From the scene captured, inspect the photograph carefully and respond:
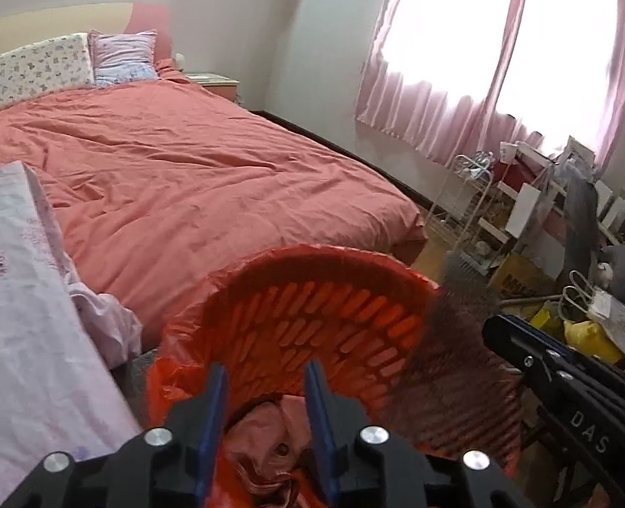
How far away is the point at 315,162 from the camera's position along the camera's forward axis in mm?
1153

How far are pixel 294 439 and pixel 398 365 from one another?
15.4 centimetres

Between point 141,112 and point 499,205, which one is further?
point 499,205

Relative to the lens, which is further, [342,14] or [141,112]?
[342,14]

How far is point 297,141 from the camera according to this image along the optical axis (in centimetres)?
131.6

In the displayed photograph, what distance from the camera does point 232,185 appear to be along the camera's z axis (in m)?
0.876

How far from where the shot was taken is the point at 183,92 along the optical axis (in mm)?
1575

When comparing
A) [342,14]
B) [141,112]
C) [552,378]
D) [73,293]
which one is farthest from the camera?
[342,14]

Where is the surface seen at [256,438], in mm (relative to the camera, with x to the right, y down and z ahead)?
(-63, 220, 363)

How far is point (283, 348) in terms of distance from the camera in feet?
1.178

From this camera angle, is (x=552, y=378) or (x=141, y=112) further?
(x=141, y=112)

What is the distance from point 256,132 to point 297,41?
1.852 metres

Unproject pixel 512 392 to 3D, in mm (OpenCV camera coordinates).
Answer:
(166, 105, 226)

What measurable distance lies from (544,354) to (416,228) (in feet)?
3.505

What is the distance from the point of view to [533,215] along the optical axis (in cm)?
144.6

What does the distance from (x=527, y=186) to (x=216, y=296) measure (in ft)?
5.664

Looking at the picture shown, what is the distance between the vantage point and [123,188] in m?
0.747

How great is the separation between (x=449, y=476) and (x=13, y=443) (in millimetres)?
184

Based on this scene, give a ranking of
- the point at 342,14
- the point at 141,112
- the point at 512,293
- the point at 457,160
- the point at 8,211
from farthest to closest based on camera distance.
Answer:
the point at 342,14
the point at 457,160
the point at 512,293
the point at 141,112
the point at 8,211

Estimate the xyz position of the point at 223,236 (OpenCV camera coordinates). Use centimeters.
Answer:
(-17.9, -3.8, 67.6)

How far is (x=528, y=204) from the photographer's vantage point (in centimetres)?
144.1

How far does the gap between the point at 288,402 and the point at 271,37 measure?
119.52 inches

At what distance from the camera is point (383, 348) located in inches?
13.73
